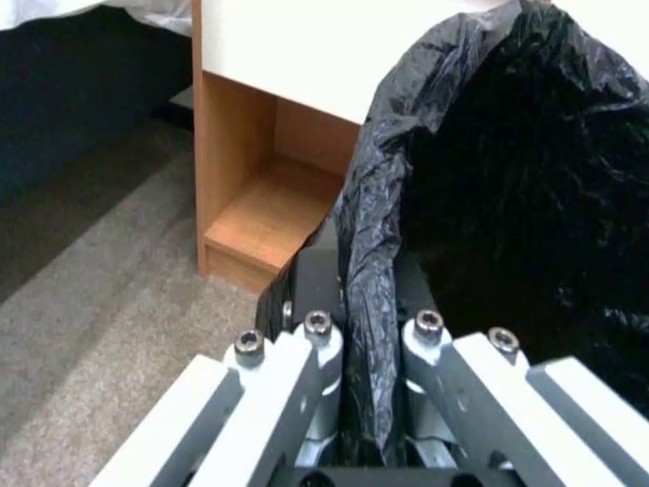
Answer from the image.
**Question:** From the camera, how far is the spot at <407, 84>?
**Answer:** ~4.8 inches

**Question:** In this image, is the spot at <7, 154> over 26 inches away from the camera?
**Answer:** no

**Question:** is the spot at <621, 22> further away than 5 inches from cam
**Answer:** yes

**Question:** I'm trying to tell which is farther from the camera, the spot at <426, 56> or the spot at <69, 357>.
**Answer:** the spot at <69, 357>

